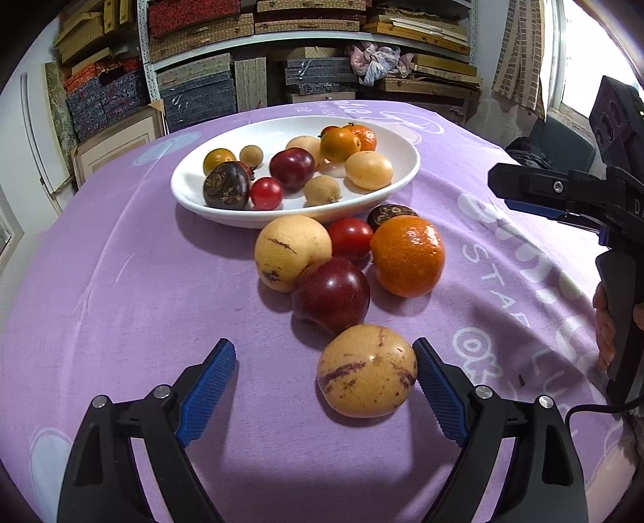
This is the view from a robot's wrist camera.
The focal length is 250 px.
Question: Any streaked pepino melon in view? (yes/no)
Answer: Yes

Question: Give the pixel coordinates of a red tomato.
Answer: (350,237)

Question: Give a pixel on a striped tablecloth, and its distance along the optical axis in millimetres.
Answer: Not in this picture

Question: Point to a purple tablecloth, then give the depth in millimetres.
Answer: (120,281), 167 mm

